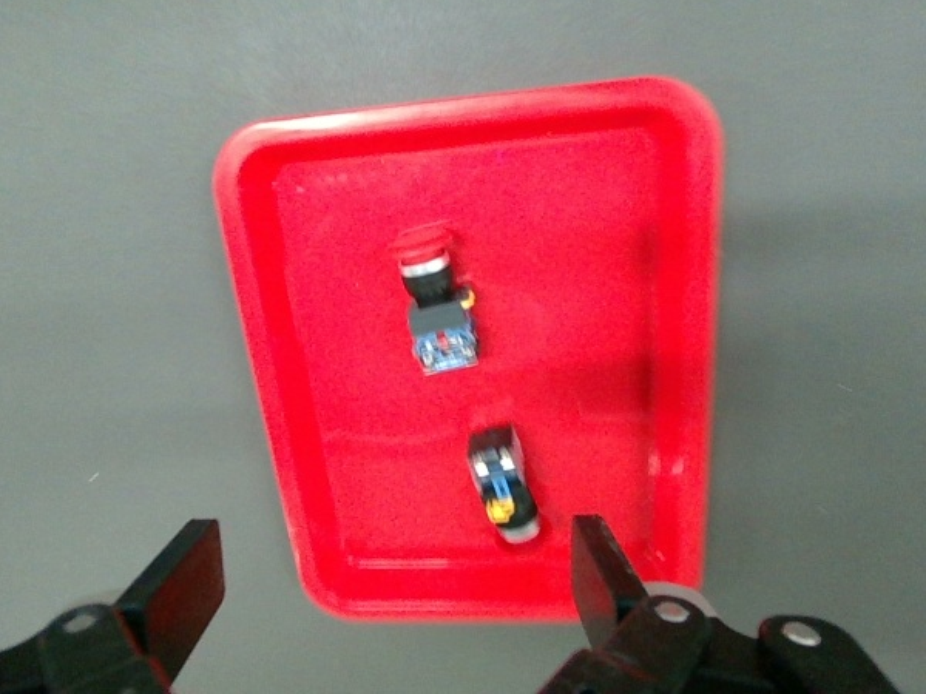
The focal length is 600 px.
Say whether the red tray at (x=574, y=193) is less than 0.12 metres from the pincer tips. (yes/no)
No.
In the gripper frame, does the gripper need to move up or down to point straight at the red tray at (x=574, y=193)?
Up.
